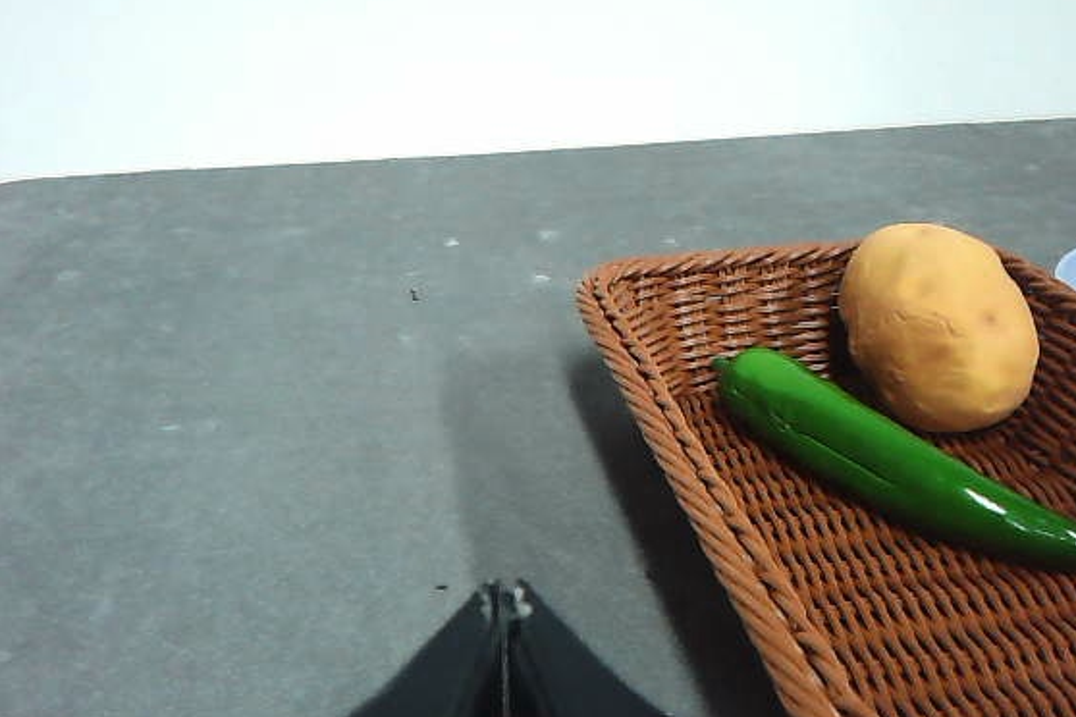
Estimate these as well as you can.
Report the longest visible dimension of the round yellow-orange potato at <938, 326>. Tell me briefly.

around 9.2 centimeters

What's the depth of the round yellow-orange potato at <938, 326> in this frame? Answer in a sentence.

That's 33.1 centimeters.

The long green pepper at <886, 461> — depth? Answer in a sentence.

The depth is 30.4 centimeters.

